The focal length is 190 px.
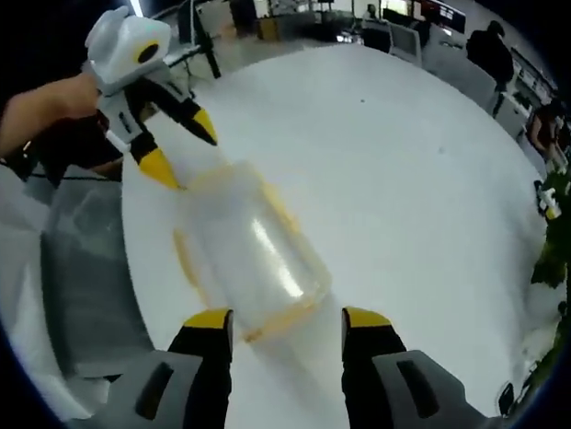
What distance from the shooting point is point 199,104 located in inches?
18.17

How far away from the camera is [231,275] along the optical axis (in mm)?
226

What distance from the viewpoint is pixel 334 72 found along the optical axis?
1.549 ft

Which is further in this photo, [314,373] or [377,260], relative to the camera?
[377,260]

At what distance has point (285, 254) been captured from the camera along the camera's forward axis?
23.2 centimetres

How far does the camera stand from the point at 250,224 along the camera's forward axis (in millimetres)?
257

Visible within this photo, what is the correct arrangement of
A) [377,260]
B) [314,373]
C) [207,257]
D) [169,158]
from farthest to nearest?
[169,158], [207,257], [377,260], [314,373]

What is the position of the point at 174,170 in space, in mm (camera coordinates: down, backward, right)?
(-87, -333, -219)

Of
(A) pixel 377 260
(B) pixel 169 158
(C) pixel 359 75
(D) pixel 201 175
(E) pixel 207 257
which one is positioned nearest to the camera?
(A) pixel 377 260

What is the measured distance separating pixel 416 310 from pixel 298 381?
0.161 meters

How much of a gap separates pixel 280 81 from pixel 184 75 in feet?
2.299

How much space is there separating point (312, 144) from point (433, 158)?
23.4cm

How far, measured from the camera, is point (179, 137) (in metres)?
0.389

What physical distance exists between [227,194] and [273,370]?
248 millimetres

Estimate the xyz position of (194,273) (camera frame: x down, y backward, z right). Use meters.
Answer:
(0.079, -0.232, -0.122)

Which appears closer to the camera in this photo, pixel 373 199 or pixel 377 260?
pixel 377 260

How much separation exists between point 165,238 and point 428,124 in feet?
1.885

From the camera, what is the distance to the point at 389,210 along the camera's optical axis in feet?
0.789

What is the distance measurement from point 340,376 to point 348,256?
0.478 feet

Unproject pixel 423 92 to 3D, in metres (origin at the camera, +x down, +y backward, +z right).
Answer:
(-0.383, -0.404, 0.432)

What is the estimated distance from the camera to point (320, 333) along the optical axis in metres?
0.183

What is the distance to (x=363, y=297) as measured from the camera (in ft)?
0.640

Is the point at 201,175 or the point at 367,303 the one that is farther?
the point at 201,175
